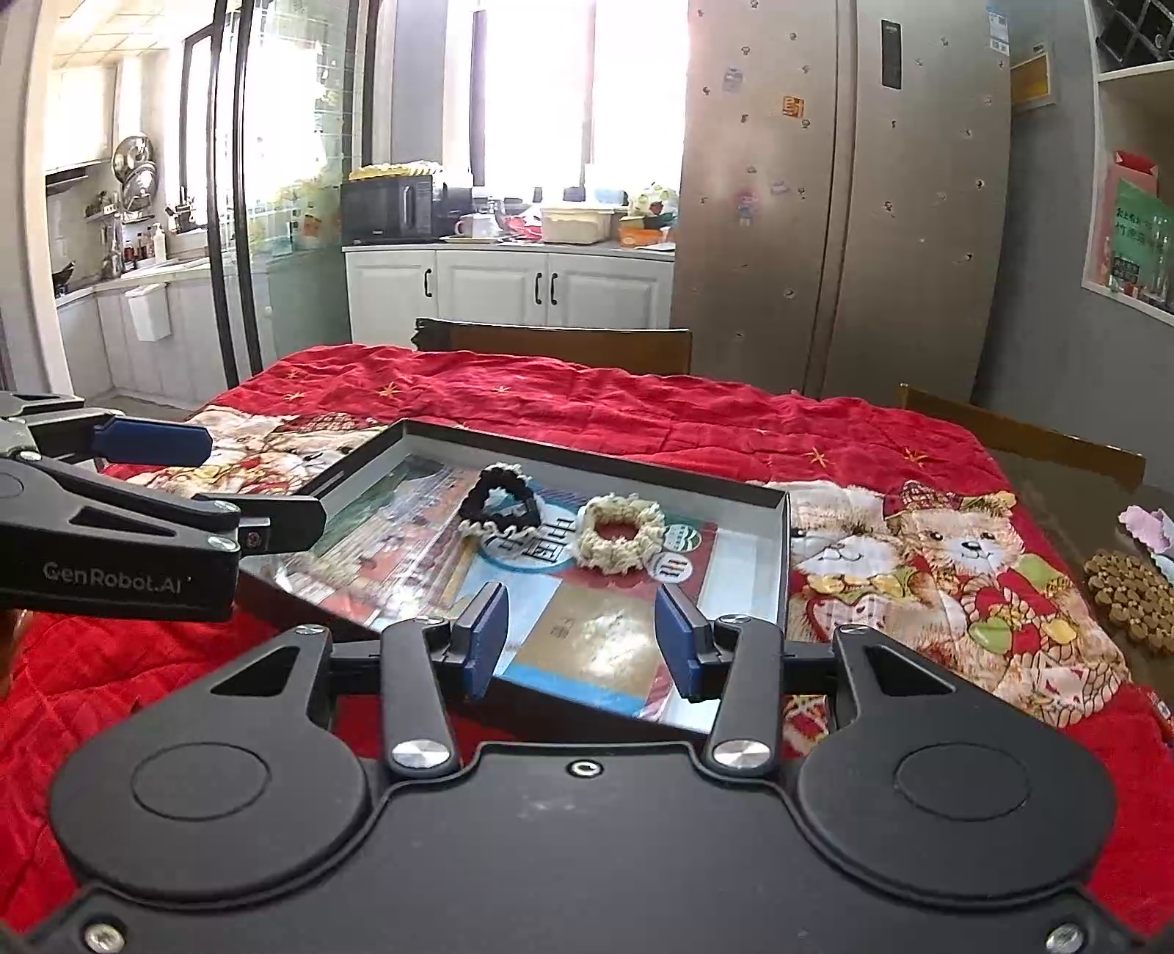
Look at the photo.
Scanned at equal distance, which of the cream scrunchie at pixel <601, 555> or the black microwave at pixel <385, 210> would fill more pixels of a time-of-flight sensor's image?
The black microwave
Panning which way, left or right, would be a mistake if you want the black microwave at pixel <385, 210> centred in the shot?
Right
